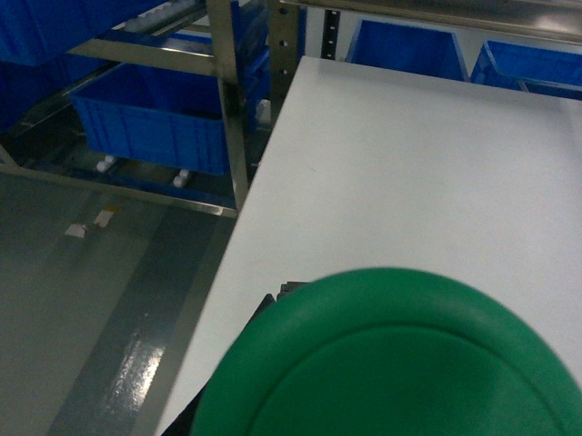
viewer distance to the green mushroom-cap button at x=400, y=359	68 millimetres
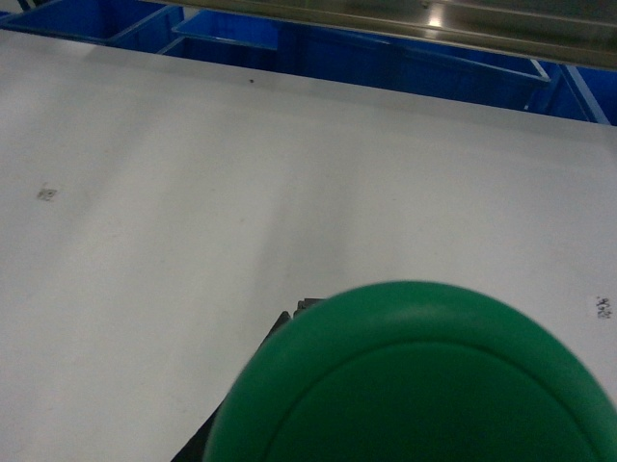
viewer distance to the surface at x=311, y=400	63 millimetres
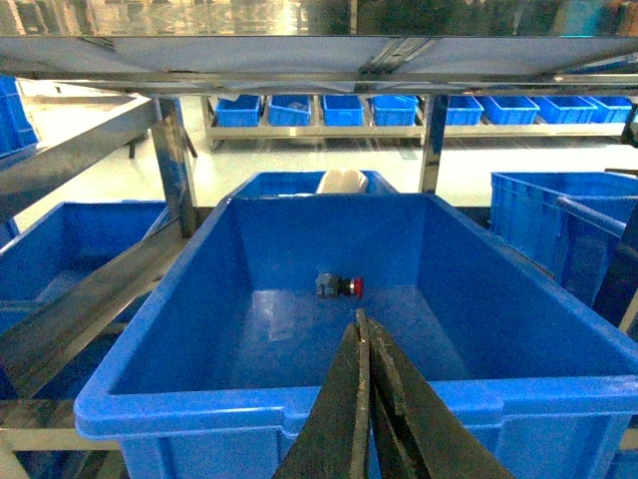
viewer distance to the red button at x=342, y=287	679 millimetres
